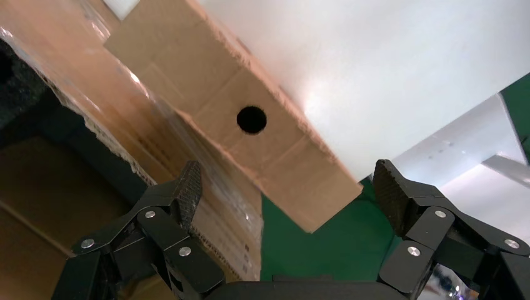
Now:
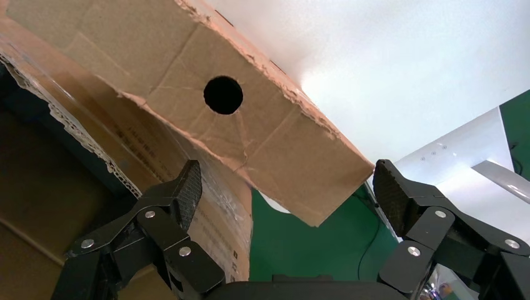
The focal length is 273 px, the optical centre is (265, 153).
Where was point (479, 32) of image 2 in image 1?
[460, 31]
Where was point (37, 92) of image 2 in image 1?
[75, 108]
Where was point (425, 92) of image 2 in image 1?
[417, 91]
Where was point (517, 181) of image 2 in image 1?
[528, 175]
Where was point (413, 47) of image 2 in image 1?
[400, 50]
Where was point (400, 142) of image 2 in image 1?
[398, 139]
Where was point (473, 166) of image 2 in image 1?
[483, 161]
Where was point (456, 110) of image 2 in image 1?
[449, 105]
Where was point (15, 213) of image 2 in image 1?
[50, 224]
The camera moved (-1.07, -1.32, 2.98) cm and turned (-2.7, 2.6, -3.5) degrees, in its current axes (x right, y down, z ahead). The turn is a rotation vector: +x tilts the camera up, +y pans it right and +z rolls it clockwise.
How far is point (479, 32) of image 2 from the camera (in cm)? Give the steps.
Match in image 1: (460, 31)
Lens distortion: small
Corrected for the turn = (460, 31) rotated by (2.7, -2.6, 3.5) degrees = (453, 31)
Shift in x = 453 - 479 = -26 px
Pixels from centre = 453 - 265 = 188 px
Depth = (focal length · move right - pixels from centre · move ahead) / shift = (273 · (-1.07) - 188 · 2.98) / (-26) = (-292.11 - 560.24) / (-26) = -852.35 / (-26) = 32.8 cm
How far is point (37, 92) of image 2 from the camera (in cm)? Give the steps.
Match in image 1: (75, 108)
Lens distortion: small
Corrected for the turn = (75, 108) rotated by (2.7, -2.6, 3.5) degrees = (58, 80)
Shift in x = 58 - 37 = 21 px
Pixels from centre = 58 - 265 = -207 px
Depth = (focal length · move right - pixels from centre · move ahead) / shift = (273 · (-1.07) - (-207) · 2.98) / 21 = (-292.11 - (-616.86)) / 21 = 324.75 / 21 = 15.5 cm
